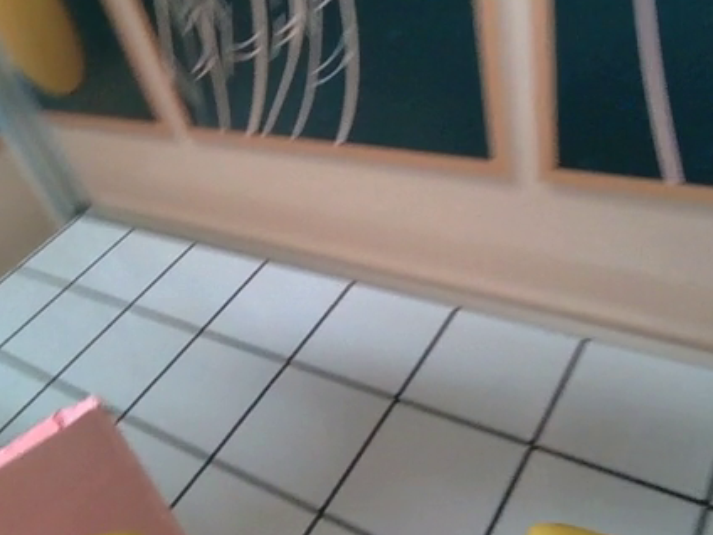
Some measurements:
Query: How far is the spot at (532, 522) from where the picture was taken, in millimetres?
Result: About 380 mm.
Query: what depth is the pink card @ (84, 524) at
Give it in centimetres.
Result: About 14.9 cm.
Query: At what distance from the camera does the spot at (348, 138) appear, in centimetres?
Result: About 53.1 cm.
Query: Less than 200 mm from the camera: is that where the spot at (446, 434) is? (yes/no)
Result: No.
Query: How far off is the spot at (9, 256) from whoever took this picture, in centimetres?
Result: About 79.7 cm.
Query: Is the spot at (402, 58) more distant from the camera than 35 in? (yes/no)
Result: No.
